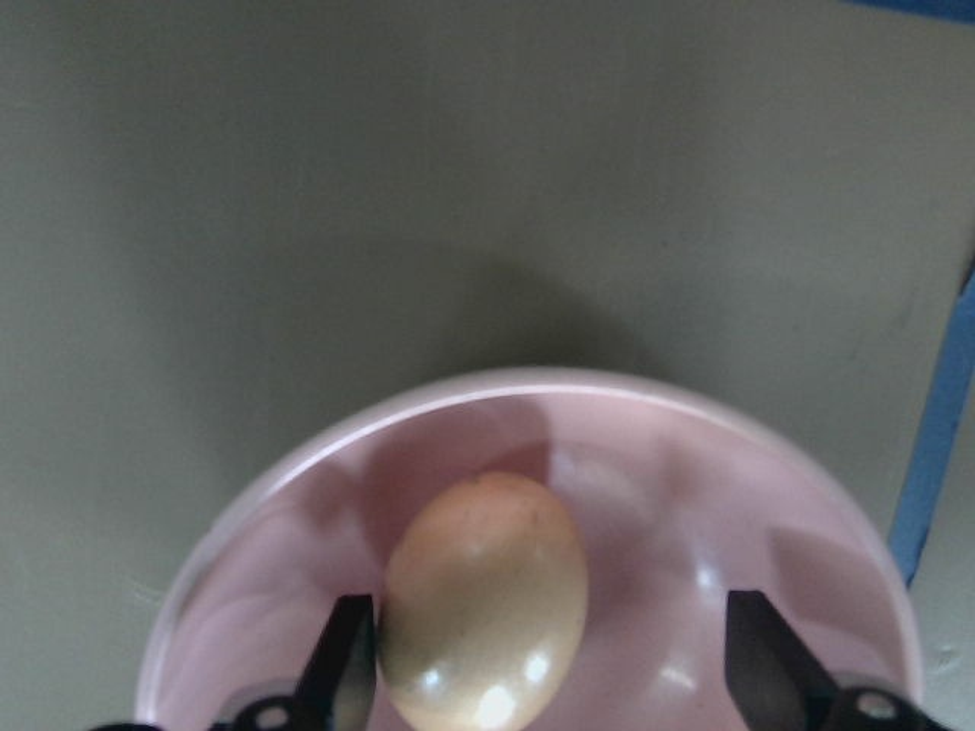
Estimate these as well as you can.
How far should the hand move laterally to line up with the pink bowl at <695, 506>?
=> right 0.034 m
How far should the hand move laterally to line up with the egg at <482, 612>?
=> left 0.014 m
